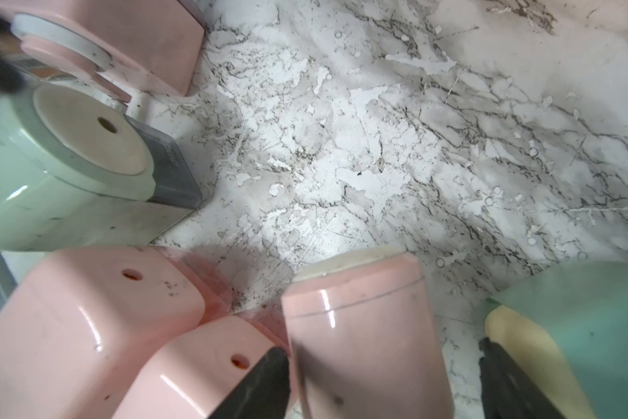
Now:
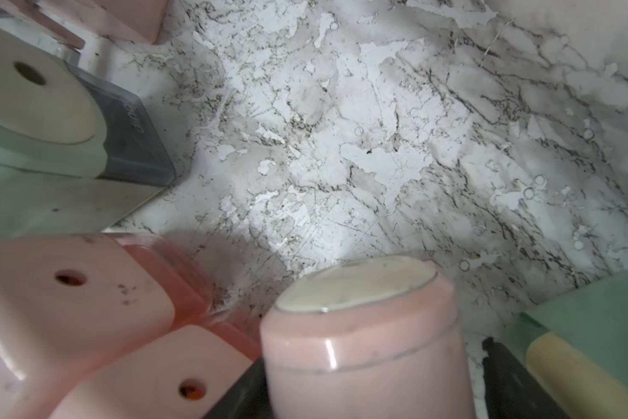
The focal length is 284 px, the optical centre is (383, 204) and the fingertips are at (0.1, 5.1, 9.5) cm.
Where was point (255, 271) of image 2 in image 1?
[267, 276]
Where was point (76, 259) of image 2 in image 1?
[134, 262]
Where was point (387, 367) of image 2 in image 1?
[371, 303]
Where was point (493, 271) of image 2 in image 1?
[464, 266]
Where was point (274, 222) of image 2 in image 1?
[282, 234]
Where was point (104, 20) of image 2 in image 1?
[145, 79]
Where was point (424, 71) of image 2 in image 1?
[401, 109]
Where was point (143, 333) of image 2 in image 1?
[185, 319]
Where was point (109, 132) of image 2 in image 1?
[155, 166]
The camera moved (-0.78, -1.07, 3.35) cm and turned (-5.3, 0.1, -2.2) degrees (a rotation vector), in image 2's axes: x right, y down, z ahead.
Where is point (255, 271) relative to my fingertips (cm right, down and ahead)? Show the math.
Match in image 1: (267, 276)
Lens distortion: small
Without the rotation = (267, 276) rotated by (5.3, -0.1, 2.2) degrees = (266, 244)
Disparity in y = 244 − 271 = -27 px
Pixels from centre = 244 − 204 = 40 px
Depth = (focal length × move down − pixels from centre × move ahead) ÷ disparity = (284 × (-1.07) − 40 × 3.35) ÷ (-27) = (-303.88 − 134) ÷ (-27) = -437.88 ÷ (-27) = 16.2 cm
Right of the camera ≈ -7.3 cm
Down from the camera ≈ 3.6 cm
From the fingertips = (right, down, depth) − fingertips = (-7.3, 3.6, 16.2) − (0.1, 5.1, 9.5) = (-7.4, -1.5, 6.7) cm
Between the fingers? no
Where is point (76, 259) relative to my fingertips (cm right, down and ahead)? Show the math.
Match in image 1: (134, 262)
Lens distortion: small
Without the rotation = (134, 262) rotated by (5.3, -0.1, 2.2) degrees = (135, 226)
Disparity in x = 135 − 76 = 59 px
Pixels from centre = 135 − 383 = -248 px
Depth = (focal length × move right − pixels from centre × move ahead) ÷ disparity = (284 × (-0.78) − (-248) × 3.35) ÷ 59 = (-221.52 − (-830.8)) ÷ 59 = 609.28 ÷ 59 = 10.3 cm
Right of the camera = (x − centre x) × depth ÷ focal length = (76 − 383) × 10.3 ÷ 284 = -11.1 cm
Down from the camera = (y − centre y) × depth ÷ focal length = (259 − 204) × 10.3 ÷ 284 = 2.0 cm
From the fingertips = (right, down, depth) − fingertips = (-11.1, 2.0, 10.3) − (0.1, 5.1, 9.5) = (-11.2, -3.1, 0.8) cm
Between the fingers? no
